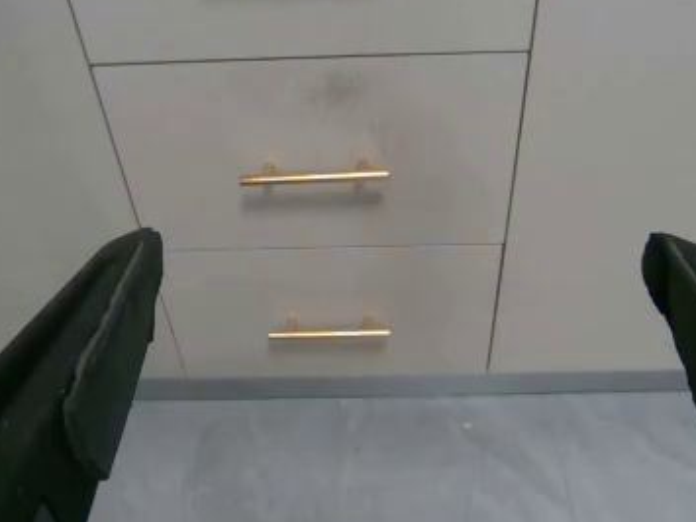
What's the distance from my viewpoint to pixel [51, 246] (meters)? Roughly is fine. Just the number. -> 0.77
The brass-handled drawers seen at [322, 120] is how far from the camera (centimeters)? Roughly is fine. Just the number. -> 66
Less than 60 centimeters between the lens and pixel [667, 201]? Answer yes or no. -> No
